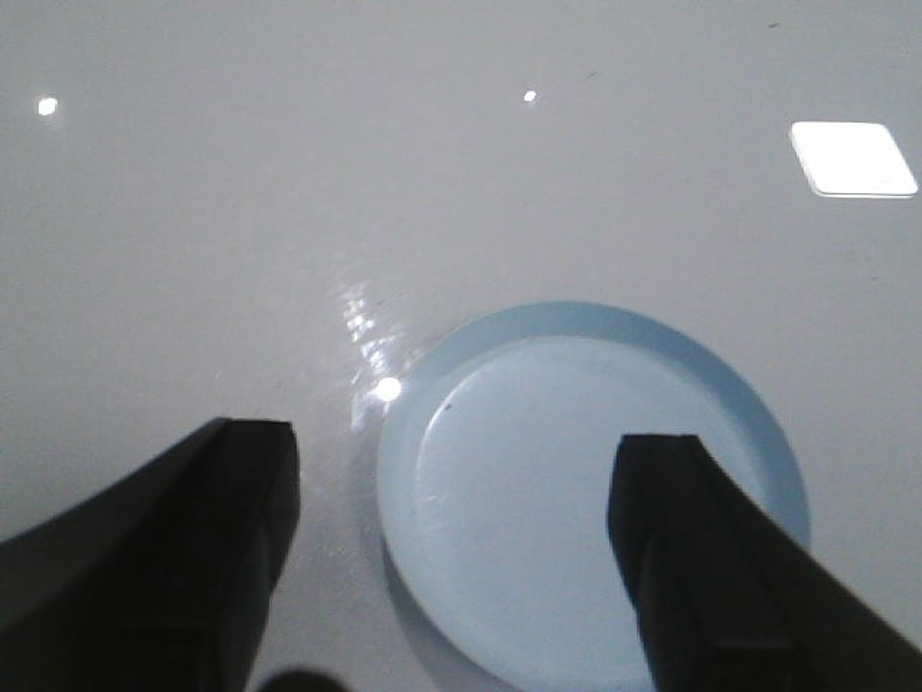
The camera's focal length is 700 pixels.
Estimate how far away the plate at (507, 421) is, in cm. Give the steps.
Physical size ~ 18.2 cm
Edges: (432, 621), (715, 356)
Size in the image = sqrt((715 - 432)**2 + (621 - 356)**2) = 388 px
Depth = focal length * physical size / size in the image = 700 * 18.2 / 388 = 32.8 cm
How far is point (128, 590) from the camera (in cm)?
7.5
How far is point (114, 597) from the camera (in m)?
0.073
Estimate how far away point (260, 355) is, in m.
0.359
